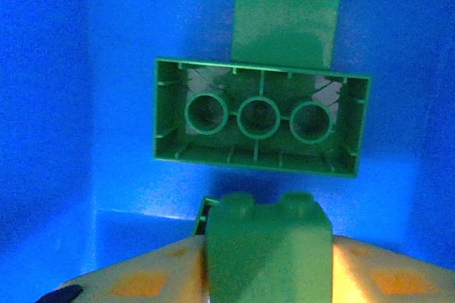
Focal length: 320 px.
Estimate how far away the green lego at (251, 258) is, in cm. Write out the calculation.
Actual size: about 3.1 cm
Edges: (206, 258), (332, 258)
Apparent size = 332 - 206 = 126 px
Distance = focal length * actual size / apparent size = 320 * 3.1 / 126 = 7.9 cm
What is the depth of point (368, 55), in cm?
11.2
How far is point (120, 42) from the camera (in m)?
0.112
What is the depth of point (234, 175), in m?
0.122
